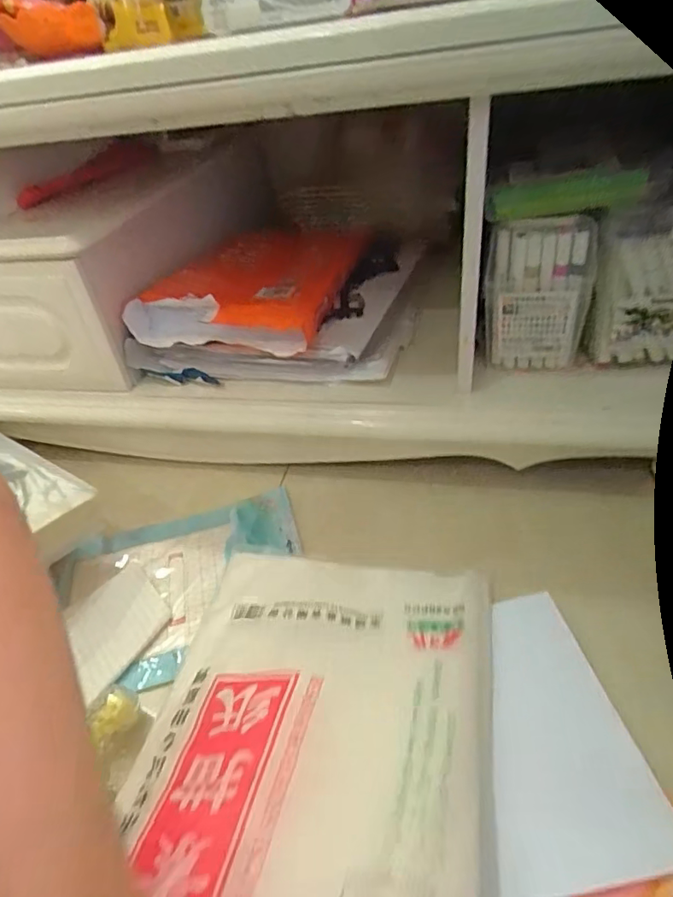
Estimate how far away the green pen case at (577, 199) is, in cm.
51.7
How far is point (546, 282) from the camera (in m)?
0.550
